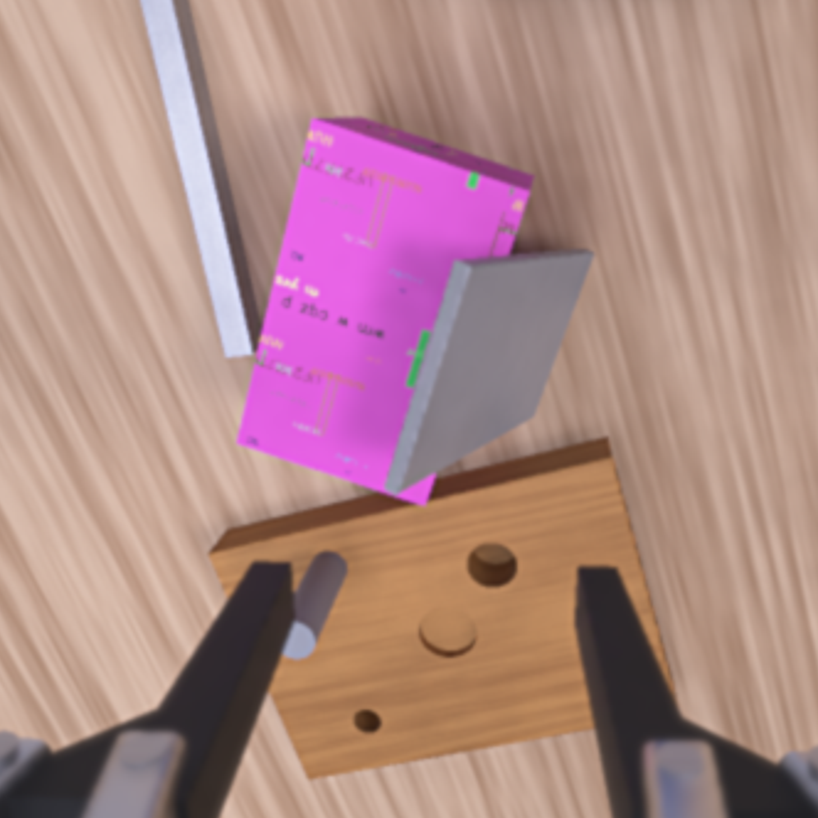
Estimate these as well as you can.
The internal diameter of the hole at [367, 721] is 0.011 m.
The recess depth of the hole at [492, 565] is 0.016 m.
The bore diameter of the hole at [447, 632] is 0.020 m.
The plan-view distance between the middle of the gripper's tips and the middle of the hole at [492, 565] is 0.073 m.
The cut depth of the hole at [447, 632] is 0.004 m.
